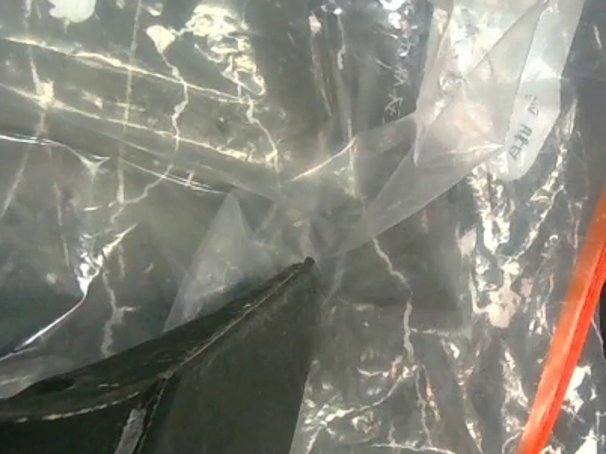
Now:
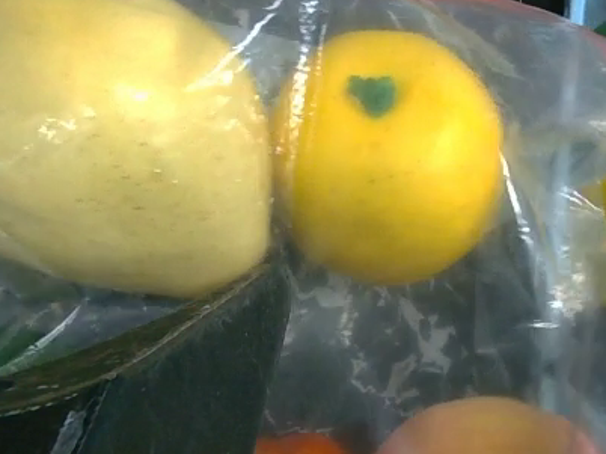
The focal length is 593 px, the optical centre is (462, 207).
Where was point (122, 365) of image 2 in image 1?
on the gripper
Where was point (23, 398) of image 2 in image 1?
on the gripper
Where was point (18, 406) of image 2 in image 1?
on the gripper
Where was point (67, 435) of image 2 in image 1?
on the gripper
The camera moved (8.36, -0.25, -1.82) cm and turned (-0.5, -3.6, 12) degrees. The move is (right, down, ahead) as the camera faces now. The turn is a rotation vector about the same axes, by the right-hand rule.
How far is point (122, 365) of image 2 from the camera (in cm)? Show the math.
In image 1: it moves with the camera, so can't triangulate
Depth ≈ 8.3 cm
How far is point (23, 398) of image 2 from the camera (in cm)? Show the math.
In image 1: it moves with the camera, so can't triangulate
Depth ≈ 6.7 cm
